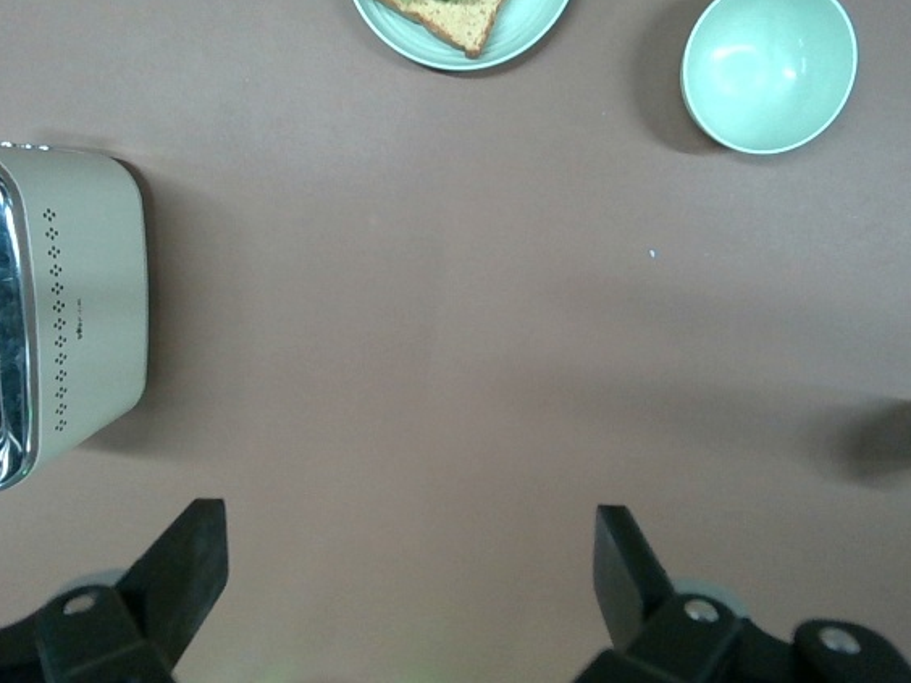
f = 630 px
1. to reach the toaster do the jaws go right?
nope
2. wrist cam: the toaster above or below the jaws' center line, how far
Jog 6.5 cm up.
